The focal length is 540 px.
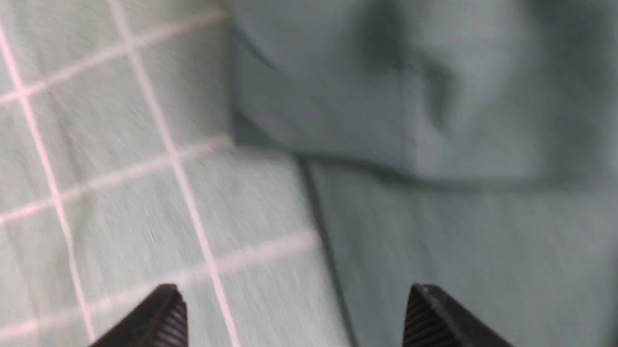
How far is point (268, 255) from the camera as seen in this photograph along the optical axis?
0.18 m

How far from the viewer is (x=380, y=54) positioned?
17.5 cm

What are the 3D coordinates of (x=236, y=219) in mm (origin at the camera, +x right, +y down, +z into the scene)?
(-25, 16, 182)

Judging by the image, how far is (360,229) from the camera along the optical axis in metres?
0.18

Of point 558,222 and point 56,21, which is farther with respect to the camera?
point 56,21

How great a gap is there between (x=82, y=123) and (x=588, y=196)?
0.552 ft

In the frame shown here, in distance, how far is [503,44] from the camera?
0.553 ft

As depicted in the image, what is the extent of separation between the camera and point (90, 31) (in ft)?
0.62

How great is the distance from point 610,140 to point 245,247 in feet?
0.39

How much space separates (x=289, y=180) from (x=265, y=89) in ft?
0.10

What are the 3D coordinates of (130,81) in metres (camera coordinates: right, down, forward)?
(-0.062, -0.032, 0.186)

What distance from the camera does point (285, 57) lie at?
0.18m

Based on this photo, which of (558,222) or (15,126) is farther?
(15,126)

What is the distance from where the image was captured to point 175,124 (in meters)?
0.18

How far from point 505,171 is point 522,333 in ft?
0.17

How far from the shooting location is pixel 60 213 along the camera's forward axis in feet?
0.62

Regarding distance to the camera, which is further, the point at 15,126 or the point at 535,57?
the point at 15,126

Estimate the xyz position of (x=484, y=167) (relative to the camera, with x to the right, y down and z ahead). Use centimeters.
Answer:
(5.4, -0.2, 16.8)

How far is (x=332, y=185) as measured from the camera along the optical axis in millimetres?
179

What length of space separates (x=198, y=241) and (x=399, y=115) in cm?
8.0

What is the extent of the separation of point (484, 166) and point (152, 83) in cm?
11.3
